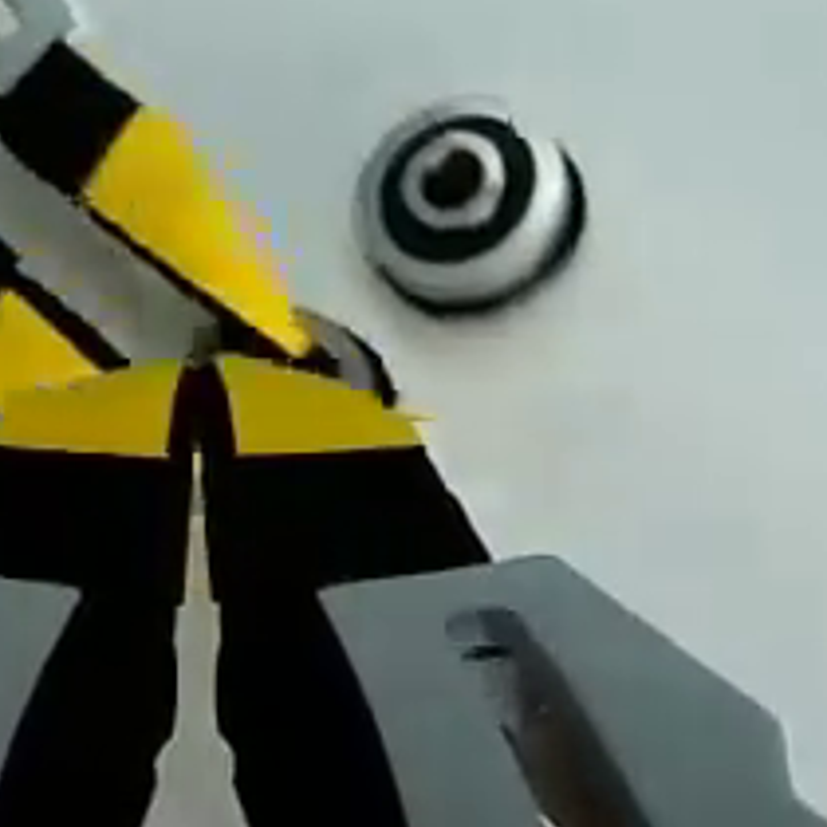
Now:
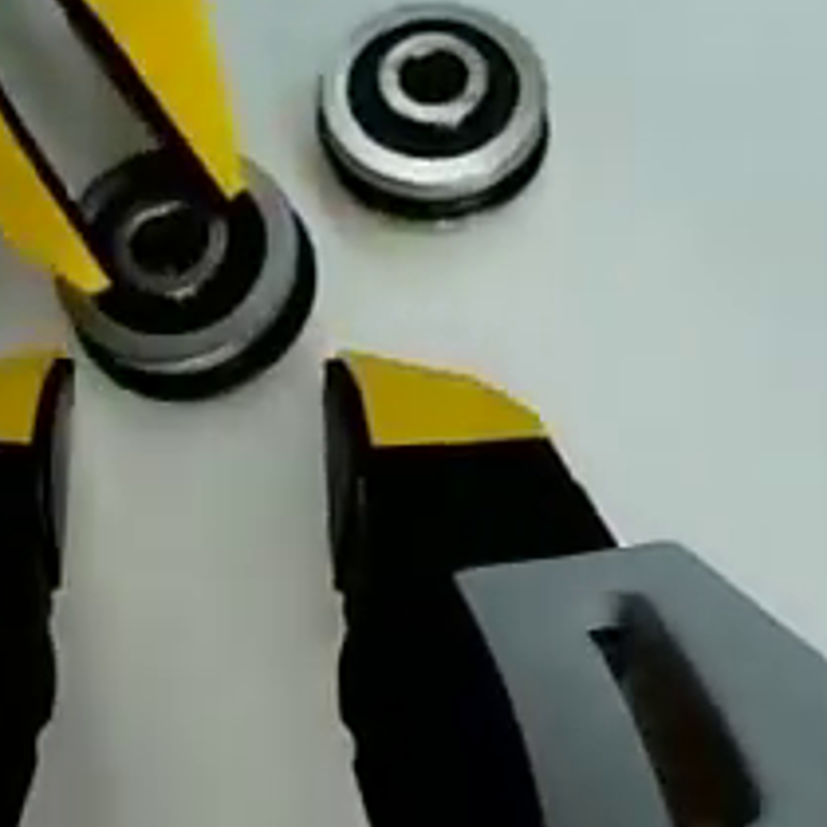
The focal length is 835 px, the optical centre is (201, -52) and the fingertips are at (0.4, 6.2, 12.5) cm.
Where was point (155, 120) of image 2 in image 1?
[204, 301]
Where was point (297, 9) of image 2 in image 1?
[317, 150]
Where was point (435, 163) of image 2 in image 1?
[479, 259]
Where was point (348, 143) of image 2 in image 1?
[397, 264]
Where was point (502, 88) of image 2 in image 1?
[519, 170]
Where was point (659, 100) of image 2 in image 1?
[681, 136]
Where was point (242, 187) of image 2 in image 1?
[303, 338]
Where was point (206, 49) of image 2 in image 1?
[228, 228]
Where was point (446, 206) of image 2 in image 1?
[502, 296]
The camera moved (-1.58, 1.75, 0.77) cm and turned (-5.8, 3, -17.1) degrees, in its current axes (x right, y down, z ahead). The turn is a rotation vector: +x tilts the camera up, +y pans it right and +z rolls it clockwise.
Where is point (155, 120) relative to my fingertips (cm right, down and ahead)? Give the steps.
Match in image 1: (204, 301)
Lens distortion: noticeable, but triangulation still works here
Without the rotation = (204, 301) rotated by (5.8, -3, 17.1) degrees = (73, 187)
Disparity in x = 73 − 155 = -82 px
Pixels from centre = 73 − 201 = -128 px
Depth = (focal length × move right − pixels from centre × move ahead) ÷ disparity = (835 × (-1.58) − (-128) × 0.77) ÷ (-82) = (-1319.3 − (-98.56)) ÷ (-82) = -1220.74 ÷ (-82) = 14.9 cm
Right of the camera = (x − centre x) × depth ÷ focal length = (155 − 201) × 14.9 ÷ 835 = -0.8 cm
Down from the camera = (y − centre y) × depth ÷ focal length = (120 − (-52)) × 14.9 ÷ 835 = 3.1 cm
From the fingertips = (right, down, depth) − fingertips = (-0.8, 3.1, 14.9) − (0.4, 6.2, 12.5) = (-1.2, -3.1, 2.4) cm
Is that point where the fingertips would close? no
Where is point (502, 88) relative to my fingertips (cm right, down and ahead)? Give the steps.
Match in image 1: (519, 170)
Lens distortion: noticeable, but triangulation still works here
Without the rotation = (519, 170) rotated by (5.8, -3, 17.1) degrees = (400, 153)
Disparity in x = 400 − 502 = -102 px
Pixels from centre = 400 − 201 = 199 px
Depth = (focal length × move right − pixels from centre × move ahead) ÷ disparity = (835 × (-1.58) − 199 × 0.77) ÷ (-102) = (-1319.3 − 153.23) ÷ (-102) = -1472.53 ÷ (-102) = 14.4 cm
Right of the camera ≈ 5.5 cm
Down from the camera ≈ 2.6 cm
From the fingertips = (right, down, depth) − fingertips = (5.5, 2.6, 14.4) − (0.4, 6.2, 12.5) = (5.1, -3.6, 1.9) cm
Is that point where the fingertips would close? no
